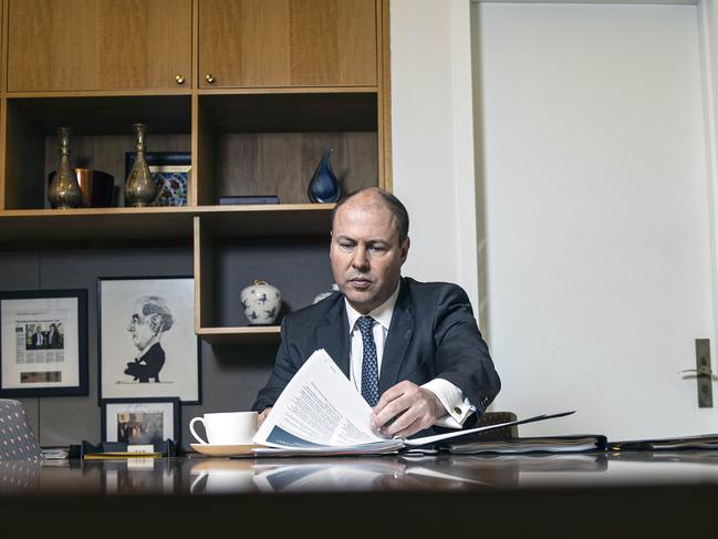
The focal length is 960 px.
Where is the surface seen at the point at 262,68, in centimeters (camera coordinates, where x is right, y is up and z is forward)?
(-31, 66, 315)

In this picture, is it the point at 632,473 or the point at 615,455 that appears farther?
the point at 615,455

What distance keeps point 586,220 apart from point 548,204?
15 cm

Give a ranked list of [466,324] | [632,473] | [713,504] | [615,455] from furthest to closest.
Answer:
[466,324] > [615,455] > [632,473] > [713,504]

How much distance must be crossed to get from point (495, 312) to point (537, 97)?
783mm

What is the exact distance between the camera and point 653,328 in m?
3.37

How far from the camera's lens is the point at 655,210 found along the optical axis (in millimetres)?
3395

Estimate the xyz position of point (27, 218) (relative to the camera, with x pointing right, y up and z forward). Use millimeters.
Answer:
(-1068, 164, 3096)

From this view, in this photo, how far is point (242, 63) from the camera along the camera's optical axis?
315cm

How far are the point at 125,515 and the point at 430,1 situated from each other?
3232 mm

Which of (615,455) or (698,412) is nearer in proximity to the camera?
(615,455)

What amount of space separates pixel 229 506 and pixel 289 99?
119 inches

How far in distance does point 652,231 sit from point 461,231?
725mm

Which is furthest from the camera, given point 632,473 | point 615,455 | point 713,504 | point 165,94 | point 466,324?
point 165,94

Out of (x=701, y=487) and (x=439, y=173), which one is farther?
(x=439, y=173)

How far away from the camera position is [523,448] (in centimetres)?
103

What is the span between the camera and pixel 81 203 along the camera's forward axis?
125 inches

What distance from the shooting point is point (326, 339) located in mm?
2453

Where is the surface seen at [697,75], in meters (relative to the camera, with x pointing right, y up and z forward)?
(1.21, 0.69, 3.44)

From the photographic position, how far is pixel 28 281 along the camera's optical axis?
3.47 meters

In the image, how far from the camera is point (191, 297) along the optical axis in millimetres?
3445

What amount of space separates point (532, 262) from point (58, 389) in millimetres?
1735

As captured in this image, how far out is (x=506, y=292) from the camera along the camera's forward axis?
11.0ft
